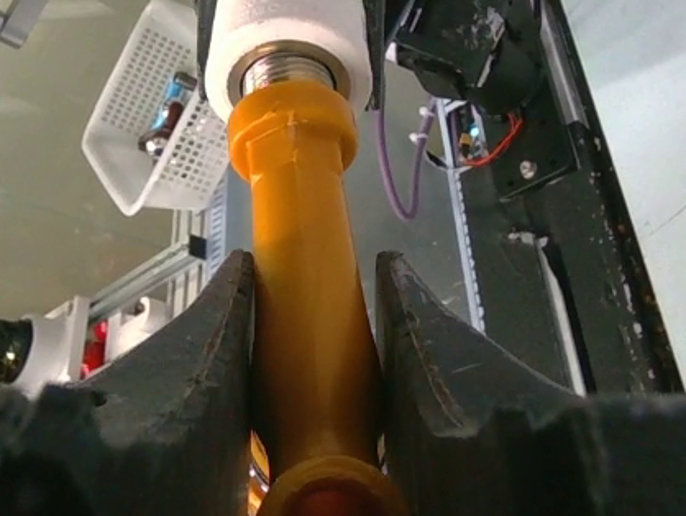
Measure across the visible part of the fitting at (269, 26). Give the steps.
True size ≈ 3.7 cm
Edges: (213, 29), (365, 22)
Apparent size = √((365 − 213)² + (29 − 22)²) = 152 px
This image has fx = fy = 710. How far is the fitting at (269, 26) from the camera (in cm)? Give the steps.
Depth = focal length × true size ÷ apparent size = 710 × 3.7 ÷ 152 = 17.3 cm
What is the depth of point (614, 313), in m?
0.490
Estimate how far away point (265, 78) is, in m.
0.165
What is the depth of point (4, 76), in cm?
135.3
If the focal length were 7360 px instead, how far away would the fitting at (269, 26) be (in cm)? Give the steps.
Depth = focal length × true size ÷ apparent size = 7360 × 3.7 ÷ 152 = 179.2 cm
